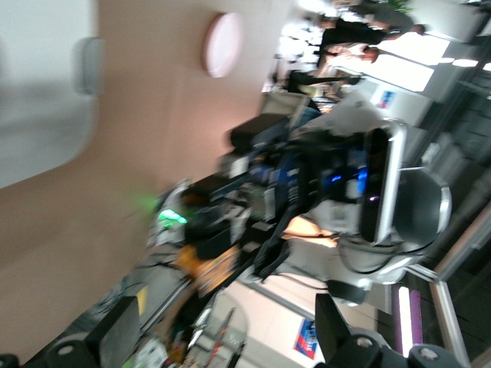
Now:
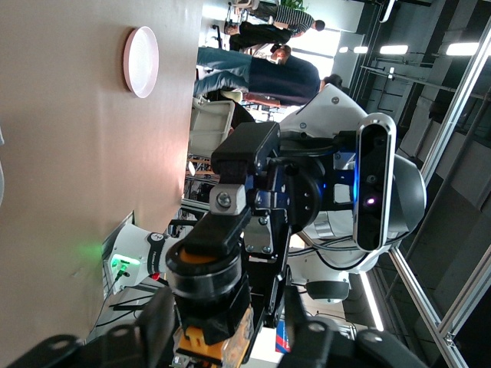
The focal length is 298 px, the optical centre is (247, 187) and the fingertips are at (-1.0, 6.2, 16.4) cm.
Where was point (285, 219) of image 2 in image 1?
[288, 198]
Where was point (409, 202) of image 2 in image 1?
[424, 217]
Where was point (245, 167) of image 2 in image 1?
[245, 143]
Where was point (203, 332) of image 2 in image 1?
[196, 248]
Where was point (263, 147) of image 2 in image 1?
[268, 131]
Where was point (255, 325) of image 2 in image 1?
[240, 265]
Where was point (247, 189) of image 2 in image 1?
[248, 162]
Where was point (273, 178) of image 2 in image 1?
[280, 160]
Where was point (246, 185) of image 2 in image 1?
[248, 159]
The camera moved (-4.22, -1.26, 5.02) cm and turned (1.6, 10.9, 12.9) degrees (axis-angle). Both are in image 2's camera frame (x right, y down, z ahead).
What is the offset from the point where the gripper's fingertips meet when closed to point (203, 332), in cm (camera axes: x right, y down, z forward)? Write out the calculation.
Same point in image 1: (196, 248)
Lens distortion: small
With the camera's turn undone = (196, 248) rotated by (-1.6, -10.9, -12.9) degrees = (152, 277)
Disparity in y = 277 − 332 = -55 px
Pixels from centre = 277 − 187 = 90 px
Depth = (focal length × move down − pixels from centre × move ahead) / disparity = (298 × (-1.26) − 90 × 5.02) / (-55) = (-375.48 − 451.8) / (-55) = -827.28 / (-55) = 15.0 cm
Right of the camera = (x − centre x) × depth / focal length = (203 − 247) × 15.0 / 298 = -2.2 cm
Down from the camera = (y − centre y) × depth / focal length = (332 − 187) × 15.0 / 298 = 7.3 cm
From the fingertips = (right, down, depth) − fingertips = (-2.2, 7.3, 15.0) − (-1.0, 6.2, 16.4) = (-1.2, 1.1, -1.4) cm
Between the fingers? yes
